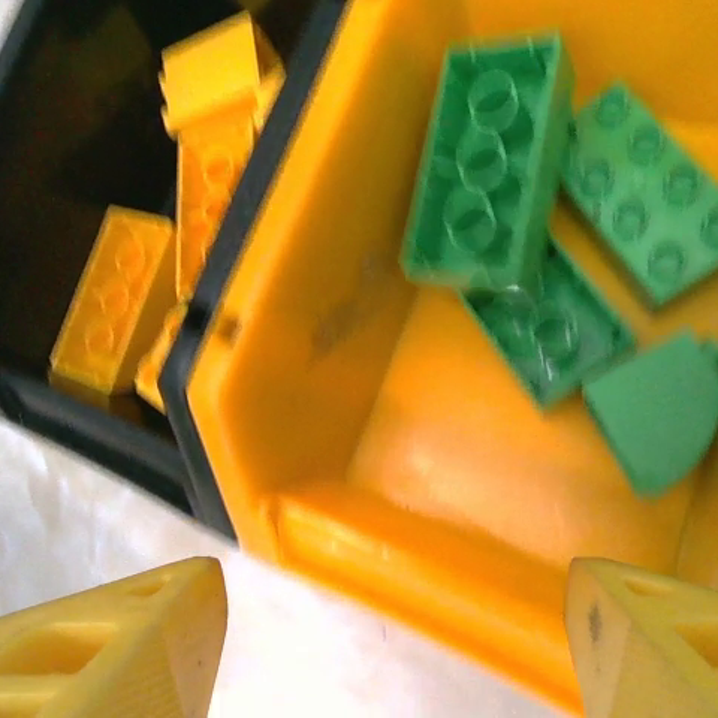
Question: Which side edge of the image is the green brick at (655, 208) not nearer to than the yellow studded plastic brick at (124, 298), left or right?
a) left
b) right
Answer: a)

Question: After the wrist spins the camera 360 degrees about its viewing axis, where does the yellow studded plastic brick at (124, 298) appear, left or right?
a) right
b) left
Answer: b)

